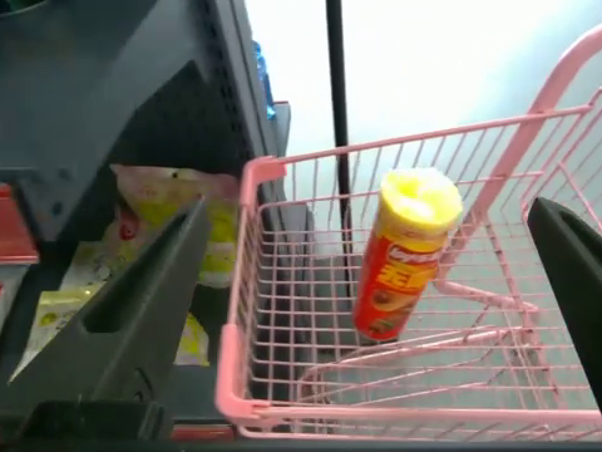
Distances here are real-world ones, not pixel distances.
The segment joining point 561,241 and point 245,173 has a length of 0.37 metres.
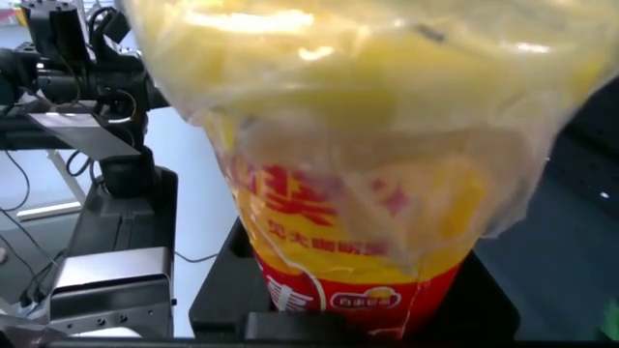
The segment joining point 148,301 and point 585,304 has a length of 0.47 metres.
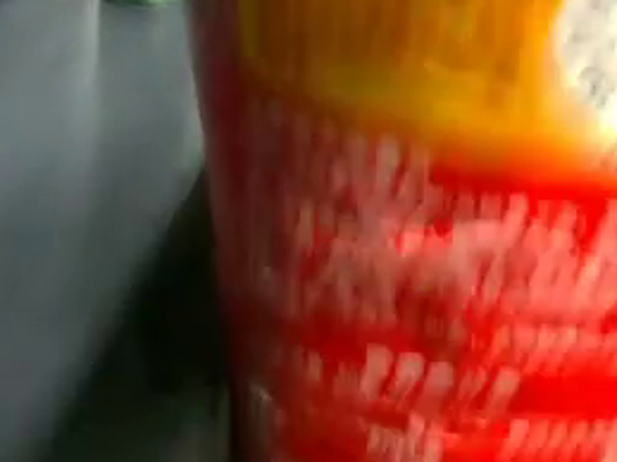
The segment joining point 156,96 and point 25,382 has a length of 0.19 metres.
